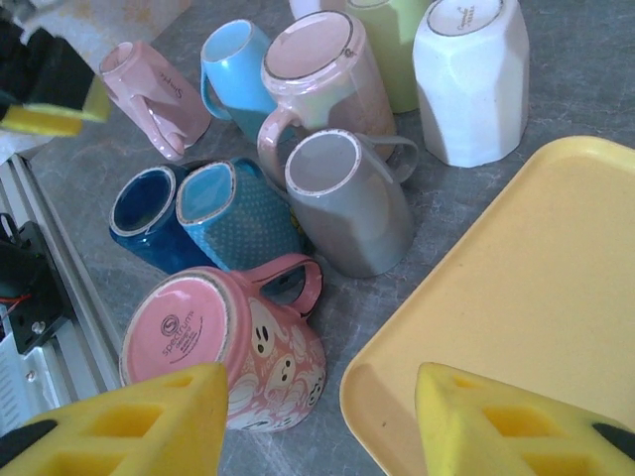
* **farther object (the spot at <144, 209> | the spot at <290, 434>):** The spot at <144, 209>
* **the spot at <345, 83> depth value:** 0.274 m
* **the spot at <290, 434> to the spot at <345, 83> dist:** 0.255 m
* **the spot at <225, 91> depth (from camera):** 0.368 m
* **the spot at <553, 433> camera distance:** 0.063 m
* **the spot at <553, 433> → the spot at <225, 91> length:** 0.372 m
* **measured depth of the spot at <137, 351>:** 0.219 m
